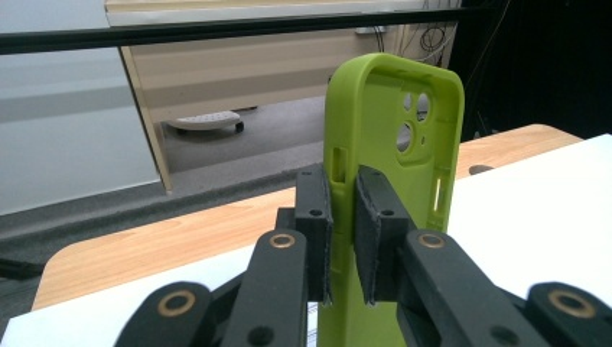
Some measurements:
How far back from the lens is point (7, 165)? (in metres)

It's roughly 1.07 m from the lens.

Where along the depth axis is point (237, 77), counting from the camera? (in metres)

Point (237, 77) sits about 1.27 m away.

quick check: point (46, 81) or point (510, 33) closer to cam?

Point (46, 81) is nearer the lens.

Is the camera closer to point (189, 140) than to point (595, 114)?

no

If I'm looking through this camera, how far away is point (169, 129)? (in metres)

The depth is 1.85 m.

